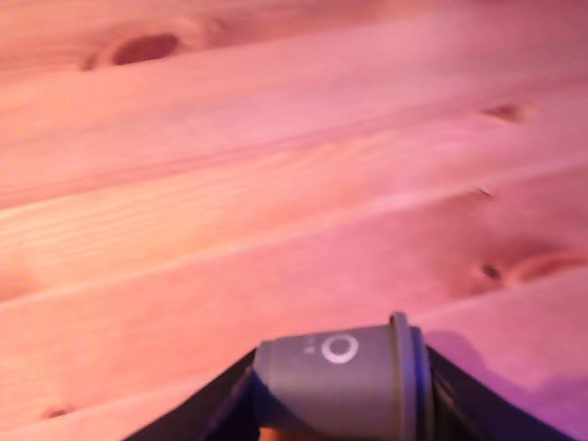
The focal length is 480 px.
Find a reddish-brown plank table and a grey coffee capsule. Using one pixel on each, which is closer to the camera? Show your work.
Reddish-brown plank table: pixel (296, 189), depth ≈ 20.2 cm
Grey coffee capsule: pixel (338, 380), depth ≈ 10.7 cm
Depths: 10.7 < 20.2
Answer: grey coffee capsule
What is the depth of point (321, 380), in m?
0.108
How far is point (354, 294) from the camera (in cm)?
17.0
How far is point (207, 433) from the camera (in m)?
0.089
